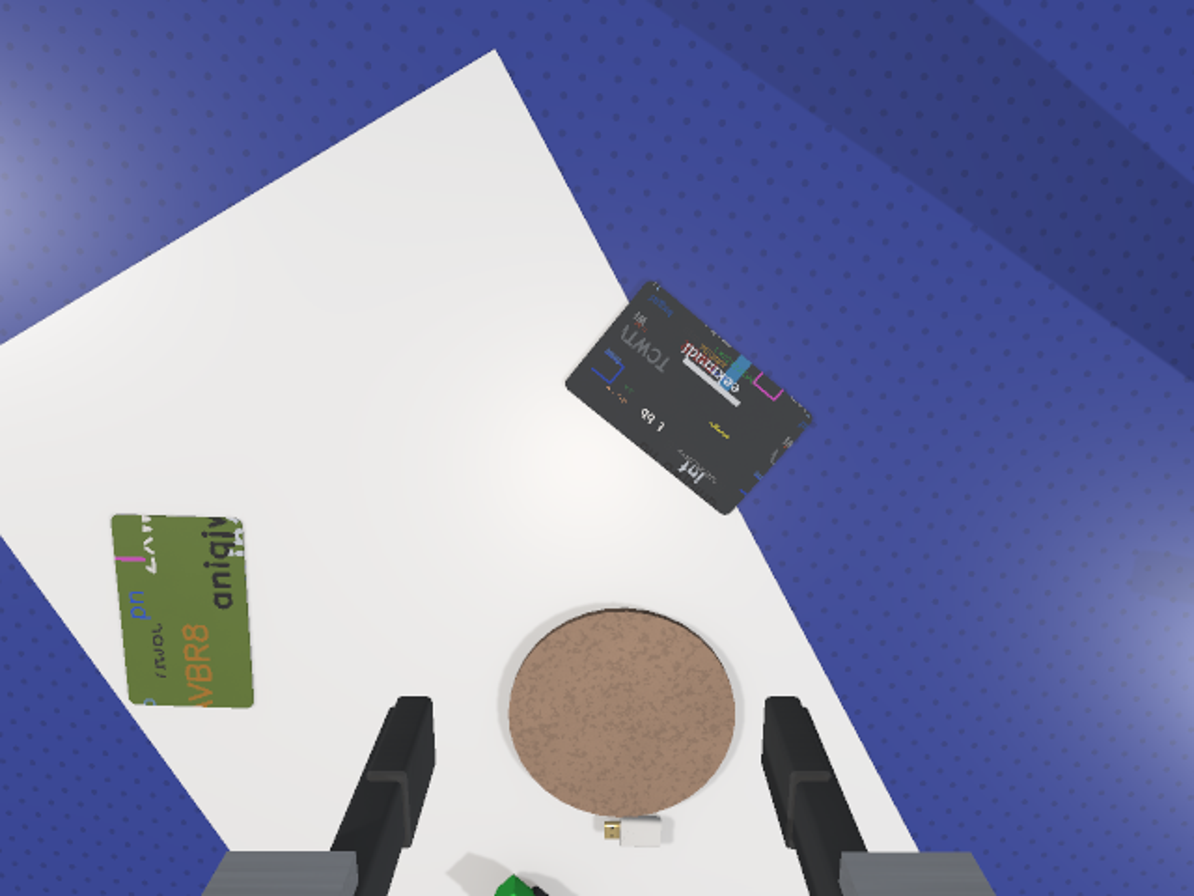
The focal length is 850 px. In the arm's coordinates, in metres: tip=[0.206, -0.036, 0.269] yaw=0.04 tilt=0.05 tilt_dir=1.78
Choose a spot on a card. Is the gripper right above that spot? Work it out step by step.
Card: at (687, 398)
Spot straight below the gripper: (602, 470)
Error right in the picture ≈ 0.033 m
Error up in the picture ≈ 0.030 m
Picture right, in the arm's axes = (cos(yaw), sin(yaw)) = (cos(0.04), sin(0.04)) = (0.999, 0.040)
Picture up, in the arm's axes = (-sin(yaw), cos(yaw)) = (-0.040, 0.999)
Move = error right * picture right + error up * picture up = 0.033 * (0.999, 0.040) + 0.030 * (-0.040, 0.999) = (0.032, 0.031) m
New position = tip + move = (0.206, -0.036) + (0.032, 0.031) = (0.238, -0.005) m
Length of the move = sqrt(0.032^2 + 0.031^2) = 0.045 m
Lined up (within 0.02 m)? 0.045 >= 0.02, so no
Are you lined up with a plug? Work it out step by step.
Plug: at (635, 831)
Spot straight below the gripper: (602, 470)
Error right in the picture ≈ 0.015 m
Error up in the picture ≈ -0.162 m
Picture right, in the arm's axes = (cos(yaw), sin(yaw)) = (cos(0.04), sin(0.04)) = (0.999, 0.040)
Picture up, in the arm's axes = (-sin(yaw), cos(yaw)) = (-0.040, 0.999)
Move = error right * picture right + error up * picture up = 0.015 * (0.999, 0.040) + (-0.162) * (-0.040, 0.999) = (0.021, -0.161) m
New position = tip + move = (0.206, -0.036) + (0.021, -0.161) = (0.227, -0.197) m
Length of the move = sqrt(0.021^2 + (-0.161)^2) = 0.162 m
Lined up (within 0.02 m)? 0.162 >= 0.02, so no
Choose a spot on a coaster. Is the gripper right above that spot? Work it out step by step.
Coaster: at (622, 712)
Spot straight below the gripper: (602, 470)
Error right in the picture ≈ 0.009 m
Error up in the picture ≈ -0.105 m
Picture right, in the arm's axes = (cos(yaw), sin(yaw)) = (cos(0.04), sin(0.04)) = (0.999, 0.040)
Picture up, in the arm's axes = (-sin(yaw), cos(yaw)) = (-0.040, 0.999)
Move = error right * picture right + error up * picture up = 0.009 * (0.999, 0.040) + (-0.105) * (-0.040, 0.999) = (0.013, -0.105) m
New position = tip + move = (0.206, -0.036) + (0.013, -0.105) = (0.219, -0.141) m
Length of the move = sqrt(0.013^2 + (-0.105)^2) = 0.106 m
Lined up (within 0.02 m)? 0.106 >= 0.02, so no
